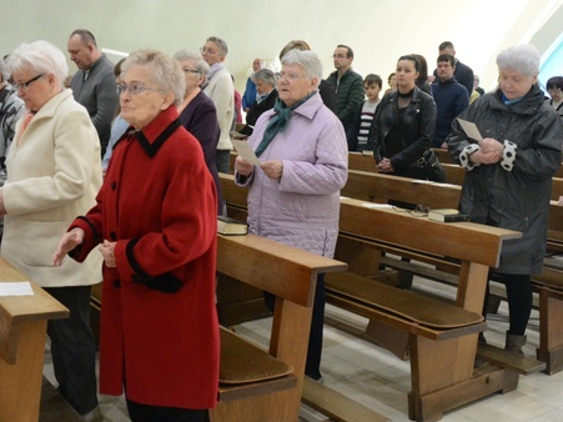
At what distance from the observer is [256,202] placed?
315cm

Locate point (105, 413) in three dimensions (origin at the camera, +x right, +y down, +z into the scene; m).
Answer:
(-0.76, 0.87, 2.98)

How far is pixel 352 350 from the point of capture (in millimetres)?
3948

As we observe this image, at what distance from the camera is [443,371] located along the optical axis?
3.18 metres

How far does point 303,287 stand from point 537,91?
1.82m

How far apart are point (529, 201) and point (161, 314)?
2.21m

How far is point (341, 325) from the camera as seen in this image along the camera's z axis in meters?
3.95

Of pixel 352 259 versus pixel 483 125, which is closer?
pixel 483 125

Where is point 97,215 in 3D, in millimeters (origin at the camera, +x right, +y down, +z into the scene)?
(-591, 14, 2207)

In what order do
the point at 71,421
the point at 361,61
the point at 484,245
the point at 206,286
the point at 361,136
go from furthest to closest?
the point at 361,61 → the point at 361,136 → the point at 484,245 → the point at 71,421 → the point at 206,286

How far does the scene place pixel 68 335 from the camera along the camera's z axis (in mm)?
2673

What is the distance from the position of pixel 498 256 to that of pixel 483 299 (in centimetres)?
29

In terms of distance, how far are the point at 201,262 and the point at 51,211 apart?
893 millimetres

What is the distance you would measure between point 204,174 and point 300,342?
0.91 metres

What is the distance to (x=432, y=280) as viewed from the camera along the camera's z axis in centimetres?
515

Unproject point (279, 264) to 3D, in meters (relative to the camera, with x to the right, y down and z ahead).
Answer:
(-0.01, 0.19, 2.53)

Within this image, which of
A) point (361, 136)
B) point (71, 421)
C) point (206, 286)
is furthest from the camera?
point (361, 136)

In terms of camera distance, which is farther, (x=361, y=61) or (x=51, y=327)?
(x=361, y=61)

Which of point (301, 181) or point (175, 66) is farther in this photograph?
point (301, 181)

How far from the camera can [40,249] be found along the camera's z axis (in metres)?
2.57

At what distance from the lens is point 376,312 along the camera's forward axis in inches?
121

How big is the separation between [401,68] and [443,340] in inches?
85.2

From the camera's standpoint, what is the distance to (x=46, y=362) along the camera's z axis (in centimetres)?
348
